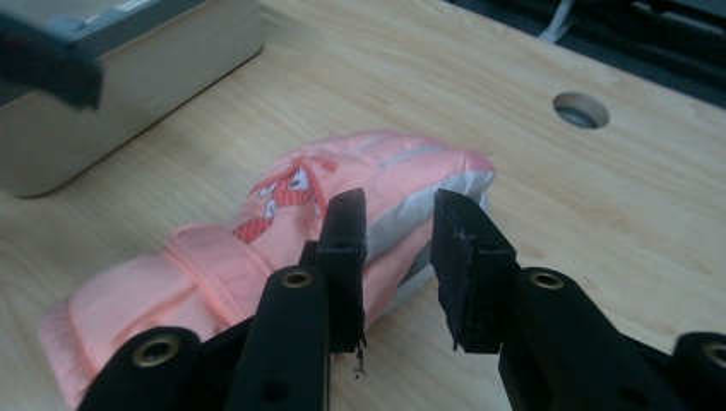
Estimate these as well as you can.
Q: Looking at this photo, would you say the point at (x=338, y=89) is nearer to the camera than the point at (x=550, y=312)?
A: No.
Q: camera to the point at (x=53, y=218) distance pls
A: About 25.1 centimetres.
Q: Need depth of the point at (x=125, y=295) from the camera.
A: About 12.5 centimetres.
